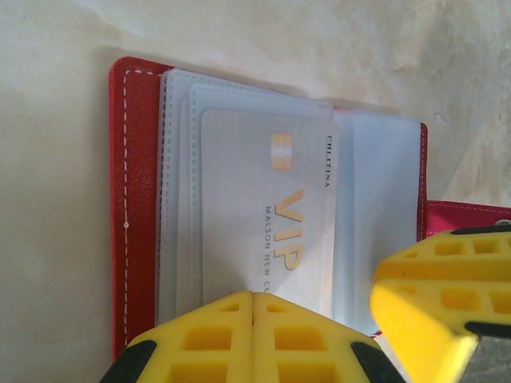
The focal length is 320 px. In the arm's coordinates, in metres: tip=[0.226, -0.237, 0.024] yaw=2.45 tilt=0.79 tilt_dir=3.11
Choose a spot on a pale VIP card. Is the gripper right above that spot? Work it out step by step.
Pale VIP card: at (267, 223)
Spot straight below the gripper: (229, 298)
Offset right in the image ≈ 0.005 m
Offset up in the image ≈ 0.026 m
Image right, in the arm's axes = (cos(yaw), sin(yaw)) = (cos(2.45), sin(2.45)) = (-0.770, 0.638)
Image up, in the arm's axes = (-sin(yaw), cos(yaw)) = (-0.638, -0.770)
Move = offset right × image right + offset up × image up = 0.005 × (-0.770, 0.638) + 0.026 × (-0.638, -0.770) = (-0.020, -0.017) m
Goal = tip + move = (0.226, -0.237) + (-0.020, -0.017) = (0.206, -0.254) m
Length of the move = √((-0.020)² + (-0.017)²) = 0.026 m
Lined up (within 0.02 m)? 0.026 ≥ 0.02, so no
